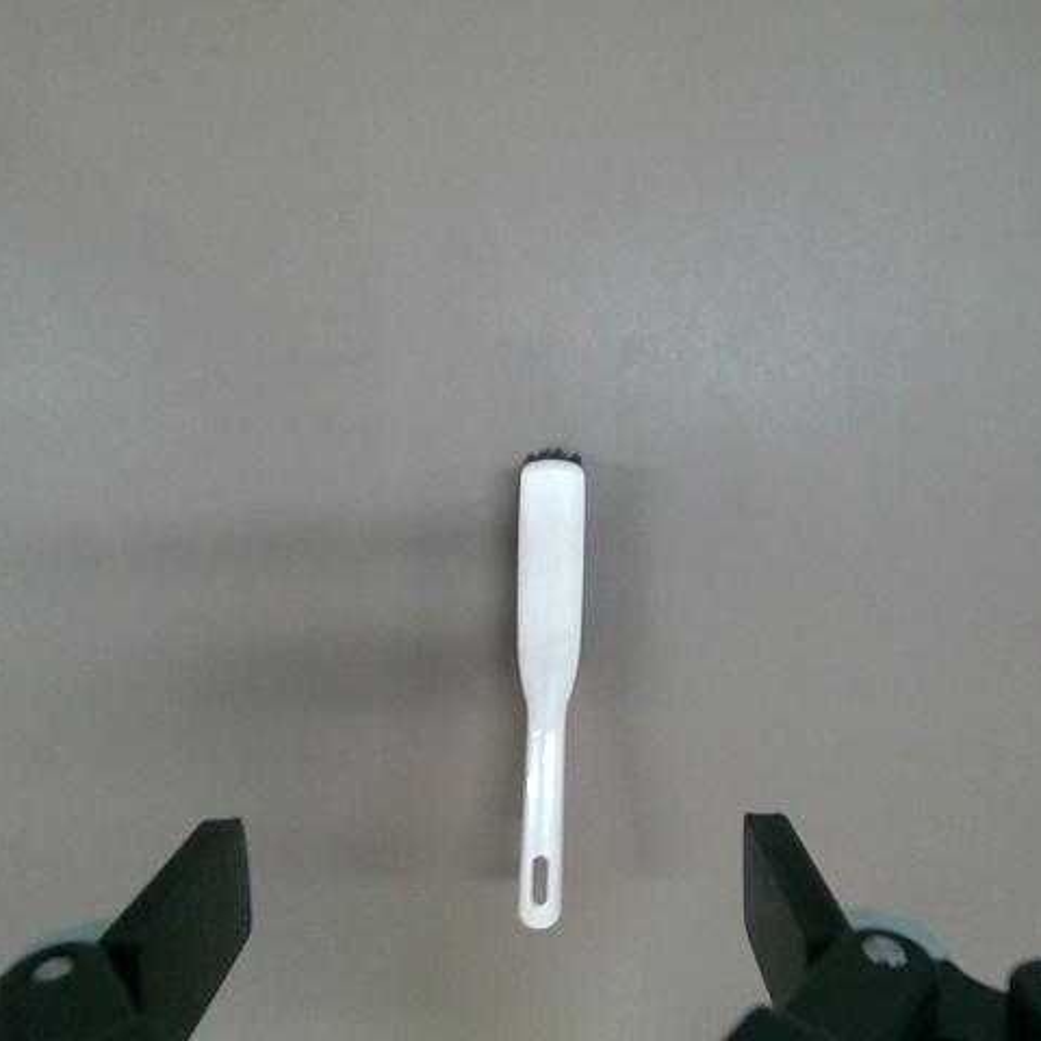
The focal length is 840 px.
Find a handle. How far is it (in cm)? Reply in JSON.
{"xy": [543, 792], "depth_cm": 51.2}
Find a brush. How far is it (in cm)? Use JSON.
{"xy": [554, 478], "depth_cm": 49.8}
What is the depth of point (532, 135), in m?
0.517
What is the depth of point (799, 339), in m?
0.529
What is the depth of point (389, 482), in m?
0.548
